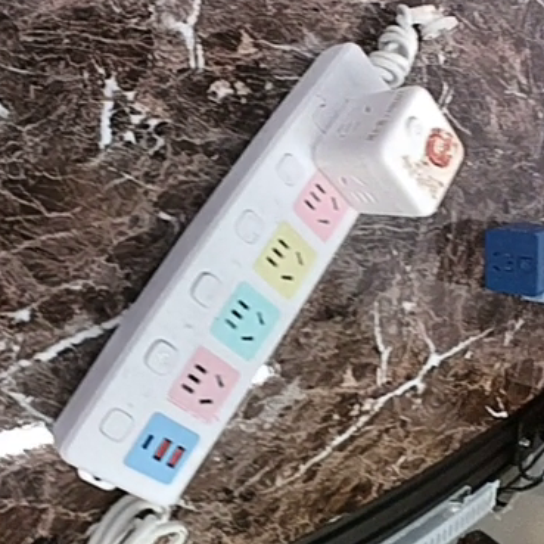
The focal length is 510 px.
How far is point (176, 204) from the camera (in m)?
0.278
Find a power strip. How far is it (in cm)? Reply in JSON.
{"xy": [170, 379], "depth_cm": 25.8}
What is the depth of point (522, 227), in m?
0.429
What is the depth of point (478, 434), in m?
0.499
